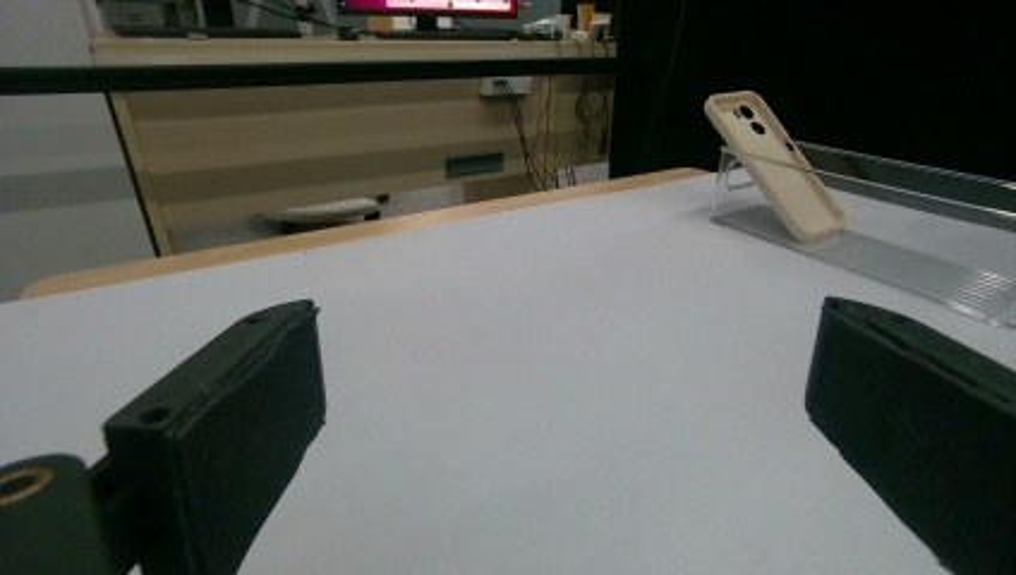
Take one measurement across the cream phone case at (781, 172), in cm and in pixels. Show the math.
Actual size ~ 16.9 cm
Opposite edges: (726, 94), (824, 233)
Size in the image = sqrt((824 - 726)**2 + (233 - 94)**2) = 170 px
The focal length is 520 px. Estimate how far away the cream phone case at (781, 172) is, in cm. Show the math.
Distance from the camera = focal length * actual size / size in the image = 520 * 16.9 / 170 = 51.7 cm
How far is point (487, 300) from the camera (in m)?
0.363
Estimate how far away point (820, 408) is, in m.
0.092
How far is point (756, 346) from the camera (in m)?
0.316
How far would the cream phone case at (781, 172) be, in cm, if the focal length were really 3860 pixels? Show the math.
Distance from the camera = focal length * actual size / size in the image = 3860 * 16.9 / 170 = 383.7 cm
